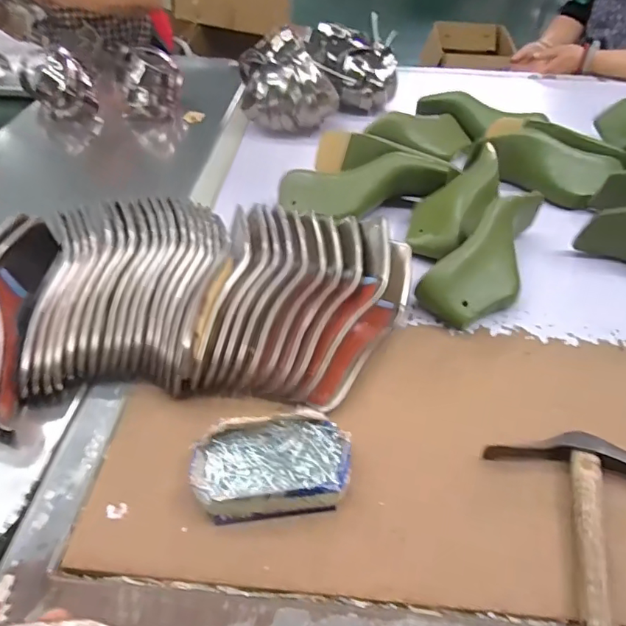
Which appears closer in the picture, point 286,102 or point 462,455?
point 462,455

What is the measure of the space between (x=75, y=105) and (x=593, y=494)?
0.954 metres

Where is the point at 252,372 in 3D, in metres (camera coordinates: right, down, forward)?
(-0.057, 0.056, 0.472)

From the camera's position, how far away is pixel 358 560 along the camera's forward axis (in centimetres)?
38.1

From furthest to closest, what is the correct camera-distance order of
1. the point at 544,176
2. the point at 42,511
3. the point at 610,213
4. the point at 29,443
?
1. the point at 544,176
2. the point at 610,213
3. the point at 29,443
4. the point at 42,511

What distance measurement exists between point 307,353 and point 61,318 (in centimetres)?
24.1

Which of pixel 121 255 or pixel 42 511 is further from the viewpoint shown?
pixel 121 255

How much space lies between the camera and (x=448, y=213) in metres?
0.634

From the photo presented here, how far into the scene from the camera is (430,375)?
0.508 metres

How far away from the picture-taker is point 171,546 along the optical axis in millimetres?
387

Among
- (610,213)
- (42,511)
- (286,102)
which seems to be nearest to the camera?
(42,511)

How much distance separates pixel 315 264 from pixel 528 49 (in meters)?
0.963

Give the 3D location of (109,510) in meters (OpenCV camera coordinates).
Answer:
(-0.164, 0.158, 0.401)

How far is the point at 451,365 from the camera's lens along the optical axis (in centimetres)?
51.6

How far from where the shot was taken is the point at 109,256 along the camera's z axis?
528 mm

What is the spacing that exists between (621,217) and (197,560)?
0.581 m

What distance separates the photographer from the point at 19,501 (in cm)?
41.2

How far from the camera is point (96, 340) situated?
1.565 feet

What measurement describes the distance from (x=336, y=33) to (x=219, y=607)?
3.129 ft

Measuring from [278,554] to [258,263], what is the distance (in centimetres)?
28.0

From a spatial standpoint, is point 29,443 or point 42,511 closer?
point 42,511

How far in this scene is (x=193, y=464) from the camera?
16.10 inches

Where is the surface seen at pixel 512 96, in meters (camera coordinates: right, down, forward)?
(0.399, -0.435, 0.999)
